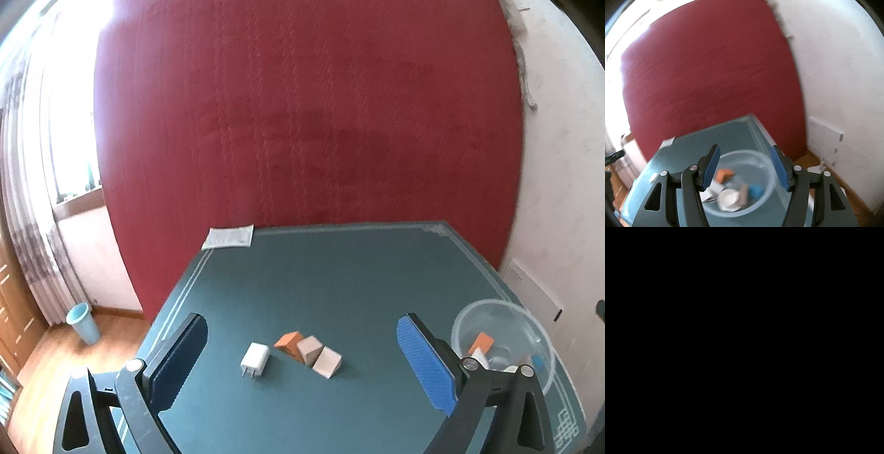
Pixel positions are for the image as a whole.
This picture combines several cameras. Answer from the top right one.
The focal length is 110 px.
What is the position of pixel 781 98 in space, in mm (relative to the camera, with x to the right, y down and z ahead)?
(278, -150, 777)

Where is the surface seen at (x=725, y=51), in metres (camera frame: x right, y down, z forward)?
(-0.131, -0.455, 0.624)

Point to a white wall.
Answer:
[840,87]

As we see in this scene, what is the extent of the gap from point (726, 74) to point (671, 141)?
63.3 cm

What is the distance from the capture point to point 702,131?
69.8 centimetres

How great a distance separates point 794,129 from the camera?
874 millimetres

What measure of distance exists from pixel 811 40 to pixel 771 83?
17.62 inches

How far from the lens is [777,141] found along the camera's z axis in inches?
34.46

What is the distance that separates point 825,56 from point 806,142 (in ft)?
2.69

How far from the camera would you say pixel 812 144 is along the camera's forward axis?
0.90m

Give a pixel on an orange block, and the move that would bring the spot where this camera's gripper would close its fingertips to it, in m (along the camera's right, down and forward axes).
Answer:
(723, 175), offset (-0.061, 0.121, 0.142)

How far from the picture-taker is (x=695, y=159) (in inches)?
16.70

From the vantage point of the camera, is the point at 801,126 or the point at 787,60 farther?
the point at 801,126

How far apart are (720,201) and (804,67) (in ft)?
3.00

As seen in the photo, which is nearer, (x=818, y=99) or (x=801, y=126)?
(x=818, y=99)

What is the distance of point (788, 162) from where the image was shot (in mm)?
77

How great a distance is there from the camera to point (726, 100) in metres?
0.71

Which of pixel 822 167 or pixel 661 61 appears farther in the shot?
pixel 822 167

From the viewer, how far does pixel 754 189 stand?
8.34 inches
